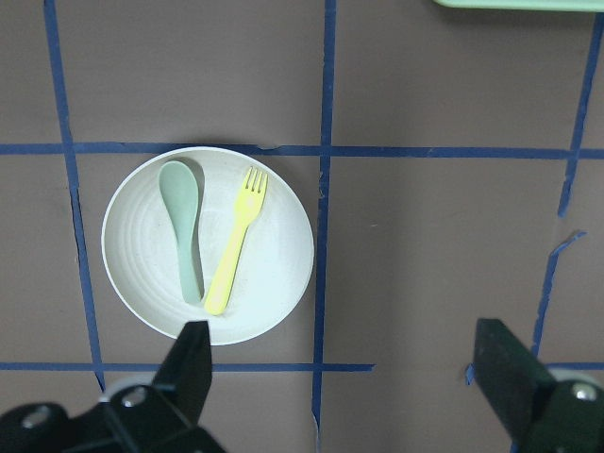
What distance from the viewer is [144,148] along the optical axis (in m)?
0.413

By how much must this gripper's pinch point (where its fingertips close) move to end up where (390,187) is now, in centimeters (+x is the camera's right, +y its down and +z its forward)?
(6.7, -7.6, 27.0)

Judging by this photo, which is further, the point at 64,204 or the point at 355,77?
the point at 64,204

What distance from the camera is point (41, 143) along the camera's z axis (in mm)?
408

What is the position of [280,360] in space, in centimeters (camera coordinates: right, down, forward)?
(-3.2, 14.8, 48.4)

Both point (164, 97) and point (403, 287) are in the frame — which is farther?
point (403, 287)

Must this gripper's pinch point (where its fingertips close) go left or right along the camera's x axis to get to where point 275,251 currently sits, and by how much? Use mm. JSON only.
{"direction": "left", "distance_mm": 46}

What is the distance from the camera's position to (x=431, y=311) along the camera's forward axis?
0.470 meters

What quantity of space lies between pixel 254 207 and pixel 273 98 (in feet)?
0.336

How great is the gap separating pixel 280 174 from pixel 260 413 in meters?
0.277

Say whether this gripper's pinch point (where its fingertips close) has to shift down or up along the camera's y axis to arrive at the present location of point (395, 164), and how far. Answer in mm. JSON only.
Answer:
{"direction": "up", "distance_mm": 97}

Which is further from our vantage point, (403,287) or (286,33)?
(403,287)

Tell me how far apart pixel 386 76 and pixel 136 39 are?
22.3cm

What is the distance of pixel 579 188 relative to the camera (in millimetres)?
435

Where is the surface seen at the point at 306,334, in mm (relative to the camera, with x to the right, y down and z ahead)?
(-4, 118, 476)

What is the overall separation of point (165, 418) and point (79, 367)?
46.2cm

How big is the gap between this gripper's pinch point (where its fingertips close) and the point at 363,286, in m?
0.306

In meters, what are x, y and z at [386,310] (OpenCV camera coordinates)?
(0.081, 0.091, 0.469)

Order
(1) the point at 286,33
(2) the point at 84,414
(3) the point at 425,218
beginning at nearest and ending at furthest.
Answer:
(2) the point at 84,414 → (1) the point at 286,33 → (3) the point at 425,218

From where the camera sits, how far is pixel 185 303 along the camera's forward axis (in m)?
0.461

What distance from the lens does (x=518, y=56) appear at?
0.397m

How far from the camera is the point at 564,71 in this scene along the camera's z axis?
40.2 centimetres

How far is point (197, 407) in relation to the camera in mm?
127

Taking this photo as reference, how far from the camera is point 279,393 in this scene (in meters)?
0.496

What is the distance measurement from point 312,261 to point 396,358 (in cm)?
15.7

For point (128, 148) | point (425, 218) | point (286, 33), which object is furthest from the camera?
point (425, 218)

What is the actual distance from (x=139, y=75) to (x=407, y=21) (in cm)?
24.2
